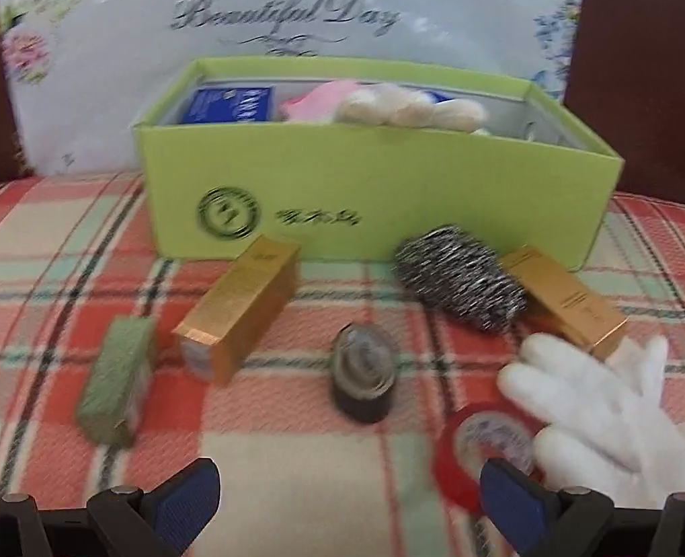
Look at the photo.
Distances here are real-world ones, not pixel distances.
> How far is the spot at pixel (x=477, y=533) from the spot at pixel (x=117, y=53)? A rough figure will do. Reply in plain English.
The straight-line distance between the spot at pixel (x=477, y=533) and the spot at pixel (x=117, y=53) is 41cm.
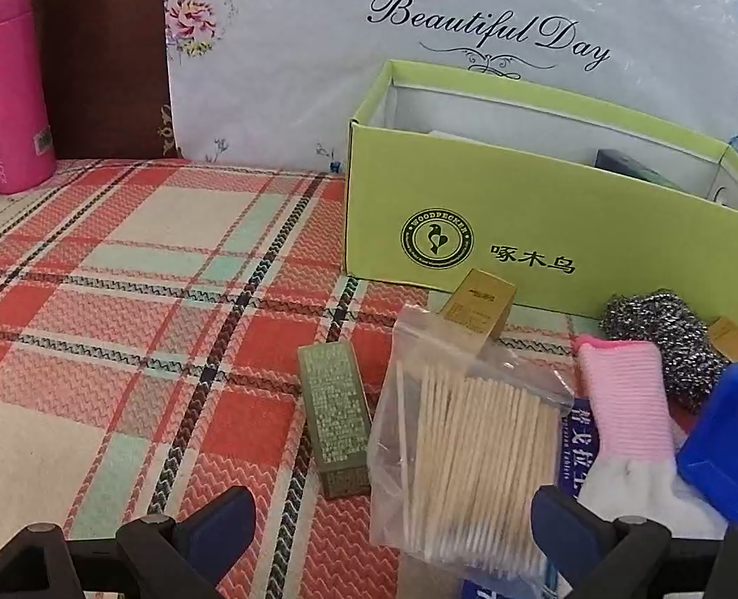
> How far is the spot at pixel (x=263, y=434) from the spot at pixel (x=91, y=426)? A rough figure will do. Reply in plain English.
The straight-line distance between the spot at pixel (x=263, y=434) and the spot at pixel (x=91, y=426) is 8cm.
